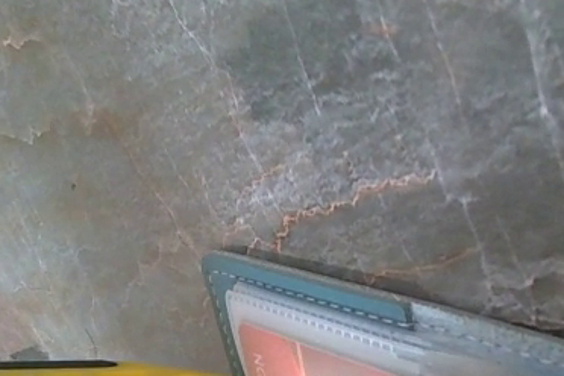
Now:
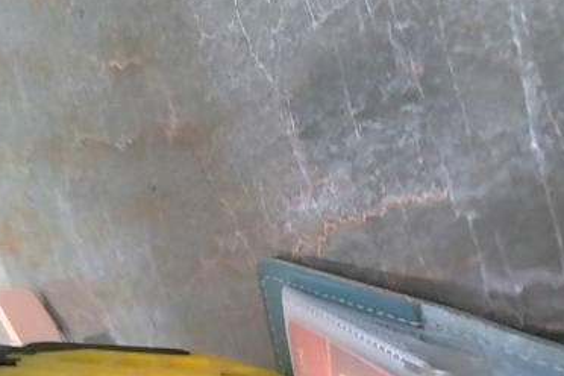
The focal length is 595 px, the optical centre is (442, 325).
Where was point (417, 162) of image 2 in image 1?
[395, 140]
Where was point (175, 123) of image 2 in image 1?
[91, 109]
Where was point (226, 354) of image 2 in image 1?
[178, 366]
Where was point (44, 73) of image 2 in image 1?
out of view
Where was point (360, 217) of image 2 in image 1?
[326, 207]
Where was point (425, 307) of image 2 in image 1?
[416, 306]
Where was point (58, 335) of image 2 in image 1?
out of view
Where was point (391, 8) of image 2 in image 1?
out of view
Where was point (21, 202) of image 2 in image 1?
out of view
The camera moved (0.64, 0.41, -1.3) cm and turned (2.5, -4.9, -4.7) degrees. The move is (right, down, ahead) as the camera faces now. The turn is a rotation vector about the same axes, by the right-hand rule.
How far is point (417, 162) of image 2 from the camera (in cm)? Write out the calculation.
In image 1: (395, 140)
Lens distortion: small
Corrected for the turn = (395, 140) rotated by (-2.5, 4.9, 4.7) degrees = (460, 167)
Shift in x = 460 - 417 = 43 px
Pixels from centre = 460 - 442 = 18 px
Depth = (focal length * move right - pixels from centre * move ahead) / shift = (595 * 0.64 - 18 * (-1.3)) / 43 = (380.8 - (-23.4)) / 43 = 404.2 / 43 = 9.4 cm
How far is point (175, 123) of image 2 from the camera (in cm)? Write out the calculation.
In image 1: (91, 109)
Lens distortion: small
Corrected for the turn = (91, 109) rotated by (-2.5, 4.9, 4.7) degrees = (177, 122)
Shift in x = 177 - 175 = 2 px, too small to triangulate
Depth by eye ~ 15.3 cm
